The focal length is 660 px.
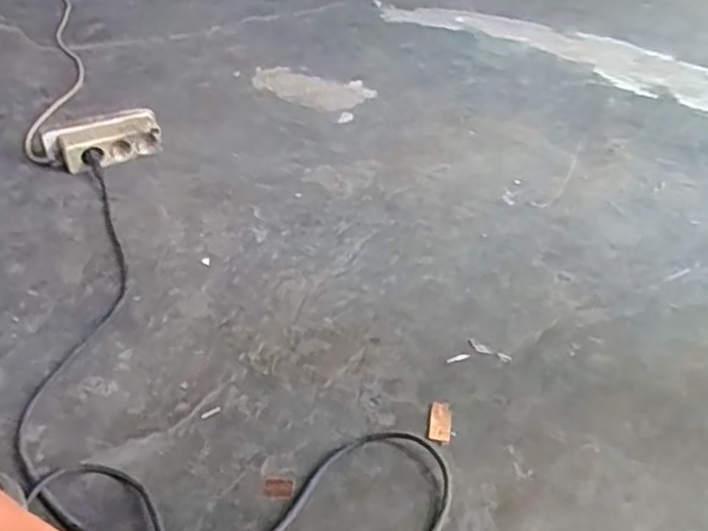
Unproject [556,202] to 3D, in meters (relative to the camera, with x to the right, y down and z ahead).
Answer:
(0.311, -0.097, 1.019)

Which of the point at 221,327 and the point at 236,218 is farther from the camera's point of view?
the point at 236,218

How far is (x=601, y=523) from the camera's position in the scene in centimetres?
59.6

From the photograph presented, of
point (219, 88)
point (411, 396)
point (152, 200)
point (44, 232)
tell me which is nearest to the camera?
point (411, 396)

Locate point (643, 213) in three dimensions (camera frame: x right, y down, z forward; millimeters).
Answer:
(440, -79, 1006)

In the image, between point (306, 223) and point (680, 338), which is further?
point (306, 223)

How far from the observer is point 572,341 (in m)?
0.787

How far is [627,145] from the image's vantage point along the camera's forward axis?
3.856ft

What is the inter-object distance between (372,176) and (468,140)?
20.7 centimetres

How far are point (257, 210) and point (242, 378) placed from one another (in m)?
0.344

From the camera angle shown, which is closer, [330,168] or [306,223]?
[306,223]

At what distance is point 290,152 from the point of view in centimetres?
116.0

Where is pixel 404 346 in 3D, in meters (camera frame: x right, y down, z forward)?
(0.060, 0.096, 0.782)

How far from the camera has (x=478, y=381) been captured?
2.401 ft

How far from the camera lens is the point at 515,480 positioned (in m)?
0.632

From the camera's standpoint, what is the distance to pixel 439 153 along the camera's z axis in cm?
114.4

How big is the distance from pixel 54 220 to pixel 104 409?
388 mm

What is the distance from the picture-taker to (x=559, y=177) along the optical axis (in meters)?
1.071

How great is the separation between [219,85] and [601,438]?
1037mm

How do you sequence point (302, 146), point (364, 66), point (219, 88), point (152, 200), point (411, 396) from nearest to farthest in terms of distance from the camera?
point (411, 396) → point (152, 200) → point (302, 146) → point (219, 88) → point (364, 66)

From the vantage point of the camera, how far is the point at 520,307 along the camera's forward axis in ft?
2.768

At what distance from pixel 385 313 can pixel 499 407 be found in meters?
0.193

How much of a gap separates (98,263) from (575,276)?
25.22 inches
